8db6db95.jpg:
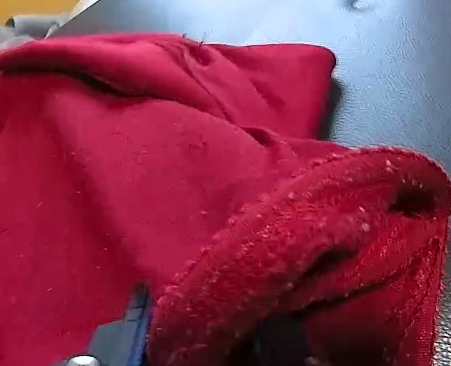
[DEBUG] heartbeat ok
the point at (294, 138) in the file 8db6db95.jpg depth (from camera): 16 centimetres
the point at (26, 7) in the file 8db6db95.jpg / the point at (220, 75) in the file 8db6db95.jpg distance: 95 centimetres
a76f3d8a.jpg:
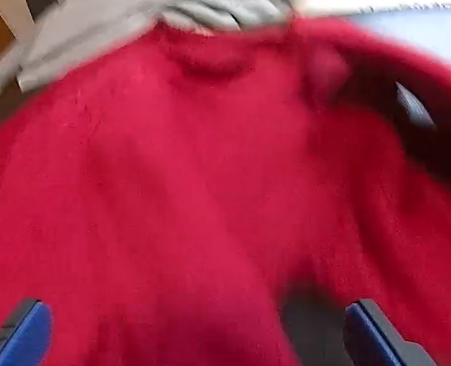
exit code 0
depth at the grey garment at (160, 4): 68 centimetres
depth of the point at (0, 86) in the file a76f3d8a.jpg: 80 centimetres
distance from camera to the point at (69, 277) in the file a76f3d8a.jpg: 22 centimetres
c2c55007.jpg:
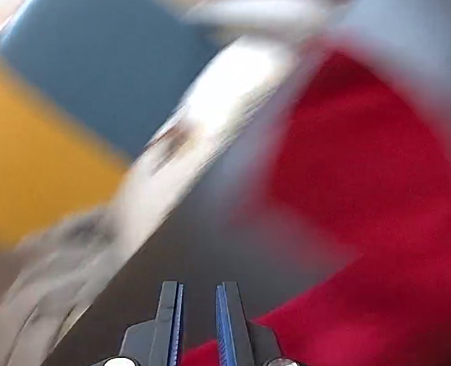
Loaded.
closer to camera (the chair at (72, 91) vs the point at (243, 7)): The point at (243, 7)
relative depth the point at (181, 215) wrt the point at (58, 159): -44 centimetres
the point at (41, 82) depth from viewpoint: 81 centimetres
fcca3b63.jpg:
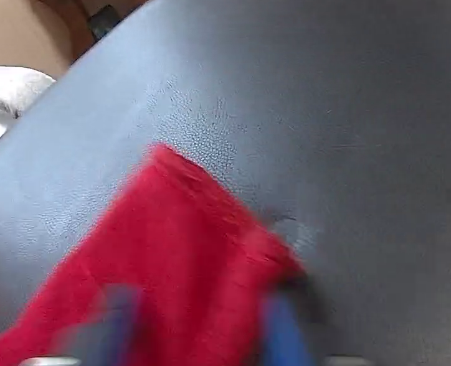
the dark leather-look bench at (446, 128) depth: 16 centimetres
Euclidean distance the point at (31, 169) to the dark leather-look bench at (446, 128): 30 centimetres
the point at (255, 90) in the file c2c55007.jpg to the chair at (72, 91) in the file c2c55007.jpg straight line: 46 centimetres
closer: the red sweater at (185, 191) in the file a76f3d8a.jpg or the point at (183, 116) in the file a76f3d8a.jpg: The red sweater at (185, 191) in the file a76f3d8a.jpg
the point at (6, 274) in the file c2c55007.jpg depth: 94 centimetres
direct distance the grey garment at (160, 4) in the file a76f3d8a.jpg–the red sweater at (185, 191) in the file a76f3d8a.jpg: 58 centimetres
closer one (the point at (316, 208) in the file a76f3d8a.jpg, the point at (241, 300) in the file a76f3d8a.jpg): The point at (241, 300) in the file a76f3d8a.jpg
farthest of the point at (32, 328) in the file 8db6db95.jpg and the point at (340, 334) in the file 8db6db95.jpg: The point at (32, 328) in the file 8db6db95.jpg
